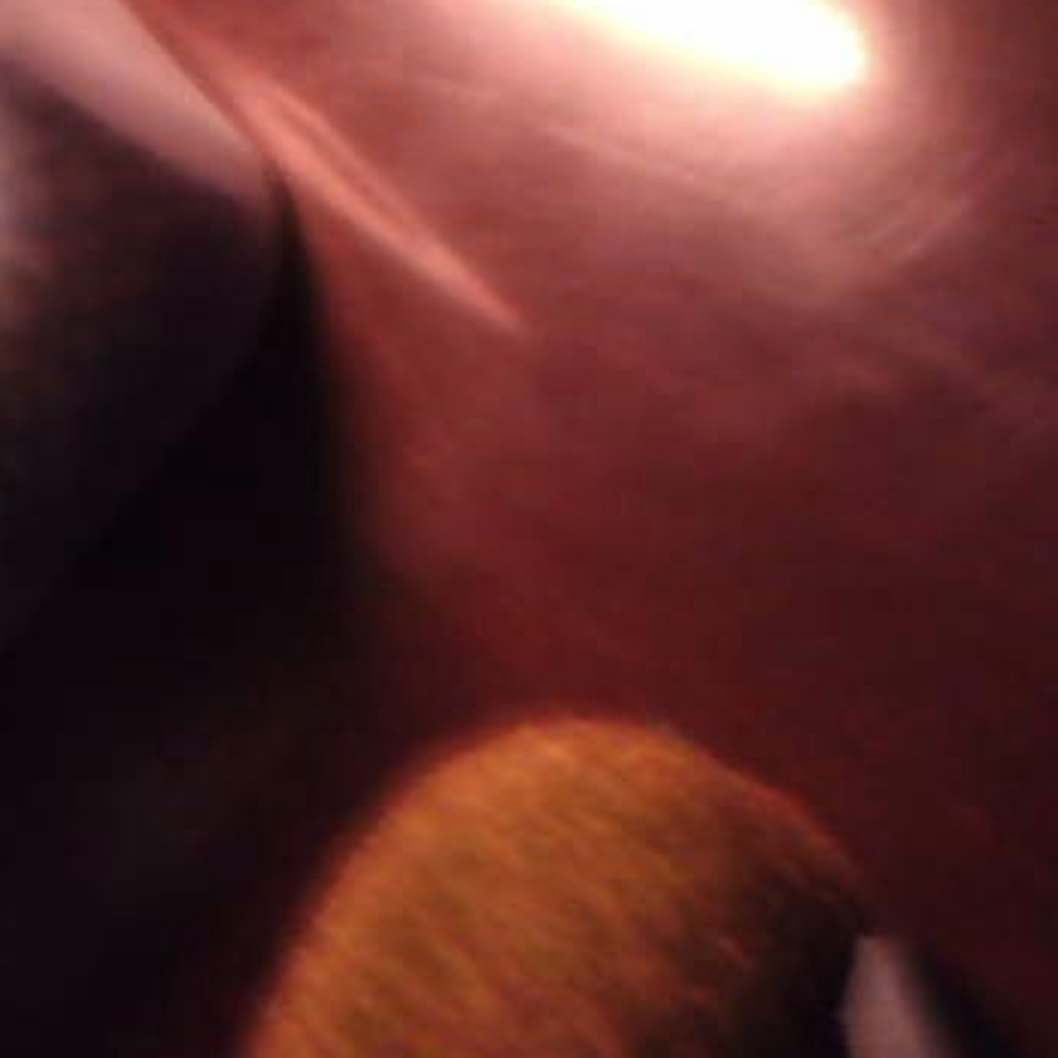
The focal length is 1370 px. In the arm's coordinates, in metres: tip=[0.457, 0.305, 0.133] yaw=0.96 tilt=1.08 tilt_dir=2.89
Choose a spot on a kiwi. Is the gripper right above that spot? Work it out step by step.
Kiwi: pixel (544, 935)
Spot straight below the gripper: (517, 966)
Error right in the picture ≈ 0.002 m
Error up in the picture ≈ 0.003 m
Picture right, in the arm's axes = (cos(yaw), sin(yaw)) = (cos(0.96), sin(0.96)) = (0.574, 0.819)
Picture up, in the arm's axes = (-sin(yaw), cos(yaw)) = (-0.819, 0.574)
Move = error right * picture right + error up * picture up = 0.002 * (0.574, 0.819) + 0.003 * (-0.819, 0.574) = (-0.001, 0.003) m
Goal = tip + move = (0.457, 0.305) + (-0.001, 0.003) = (0.456, 0.308) m
Distance to move = sqrt((-0.001)^2 + 0.003^2) = 0.003 m
Lined up (within 0.02 m)? 0.003 < 0.02, so yes
